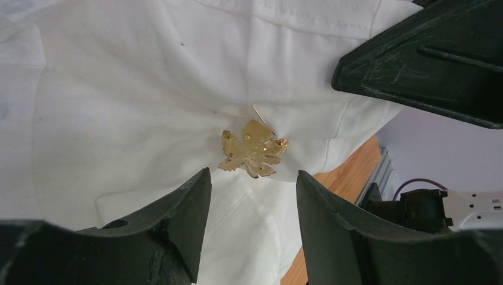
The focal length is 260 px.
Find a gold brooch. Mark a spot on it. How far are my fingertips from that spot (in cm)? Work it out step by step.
Where the fingertips would meet: pixel (253, 175), depth ≈ 14.9 cm
Gold brooch: pixel (254, 152), depth ≈ 16.0 cm
Forward = object depth - fingertip depth = 16.0 - 14.9 = 1.1 cm
Right of the fingertips ≈ 0.0 cm
Down from the fingertips ≈ -1.2 cm
Distance = √(forward² + right² + down²) = √(1.1² + 0.0² + (-1.2)²) = 1.6 cm
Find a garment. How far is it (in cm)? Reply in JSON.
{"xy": [184, 66], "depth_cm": 13.6}
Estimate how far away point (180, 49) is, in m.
0.131
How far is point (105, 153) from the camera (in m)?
0.150
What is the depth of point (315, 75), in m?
0.118
